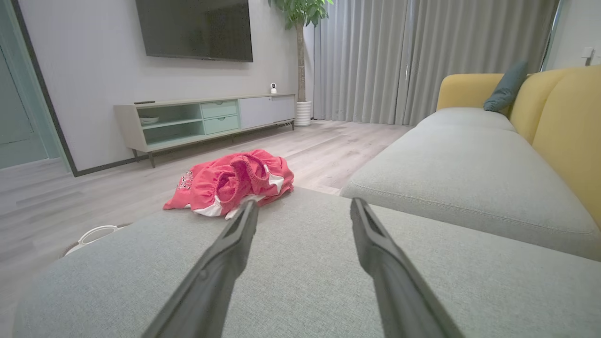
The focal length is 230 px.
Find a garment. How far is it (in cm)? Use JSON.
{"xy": [233, 182], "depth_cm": 42.6}
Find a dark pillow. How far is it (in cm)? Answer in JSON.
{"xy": [507, 87], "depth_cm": 176.3}
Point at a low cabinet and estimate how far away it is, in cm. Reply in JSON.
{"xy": [207, 117], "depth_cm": 222.9}
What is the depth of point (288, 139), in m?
2.824
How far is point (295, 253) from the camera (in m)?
0.310
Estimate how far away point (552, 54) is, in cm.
210.6
